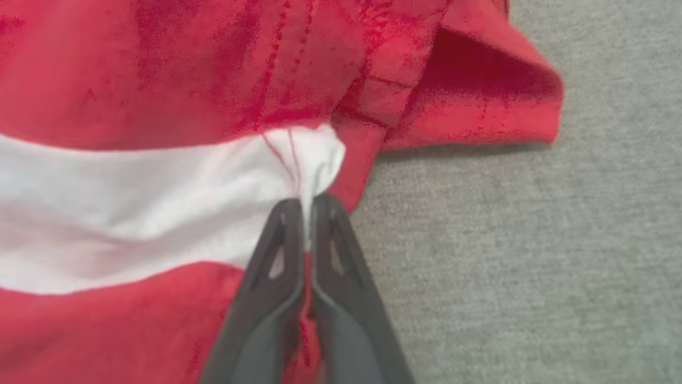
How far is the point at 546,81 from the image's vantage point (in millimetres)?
125

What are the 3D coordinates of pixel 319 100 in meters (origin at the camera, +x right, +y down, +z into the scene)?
(-0.005, -0.021, 0.114)

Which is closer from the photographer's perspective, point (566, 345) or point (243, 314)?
point (243, 314)

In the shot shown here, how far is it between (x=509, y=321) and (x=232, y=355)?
6.5cm

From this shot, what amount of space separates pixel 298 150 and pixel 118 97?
4.2 centimetres

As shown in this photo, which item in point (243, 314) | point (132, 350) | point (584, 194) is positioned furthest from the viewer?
point (584, 194)

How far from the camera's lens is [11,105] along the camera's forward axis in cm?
10.9

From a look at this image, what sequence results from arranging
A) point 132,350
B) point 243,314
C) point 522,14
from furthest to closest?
1. point 522,14
2. point 132,350
3. point 243,314

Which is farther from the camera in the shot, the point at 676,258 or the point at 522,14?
the point at 522,14

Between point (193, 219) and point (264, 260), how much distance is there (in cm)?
3.3

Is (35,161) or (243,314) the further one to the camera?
(35,161)

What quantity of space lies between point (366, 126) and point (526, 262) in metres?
0.048

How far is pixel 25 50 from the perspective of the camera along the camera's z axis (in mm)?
112

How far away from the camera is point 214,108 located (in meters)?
0.111

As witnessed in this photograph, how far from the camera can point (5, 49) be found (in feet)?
0.391

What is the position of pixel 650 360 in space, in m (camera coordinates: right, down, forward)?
(0.059, 0.032, 0.101)

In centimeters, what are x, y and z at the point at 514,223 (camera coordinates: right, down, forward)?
(4.0, 0.7, 12.0)

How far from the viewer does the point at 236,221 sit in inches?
4.45

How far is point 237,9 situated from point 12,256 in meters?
0.083

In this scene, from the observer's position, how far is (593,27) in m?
0.152

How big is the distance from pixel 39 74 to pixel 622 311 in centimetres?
13.5

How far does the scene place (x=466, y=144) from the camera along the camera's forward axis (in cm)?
13.3

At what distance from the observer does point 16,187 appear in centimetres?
11.0
